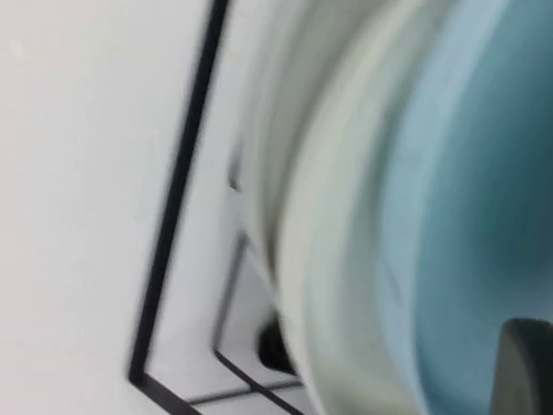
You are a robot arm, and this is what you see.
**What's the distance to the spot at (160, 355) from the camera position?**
About 40.9 centimetres

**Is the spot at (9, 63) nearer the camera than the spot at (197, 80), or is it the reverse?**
The spot at (9, 63)

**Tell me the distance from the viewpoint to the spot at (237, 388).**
About 45.5 centimetres

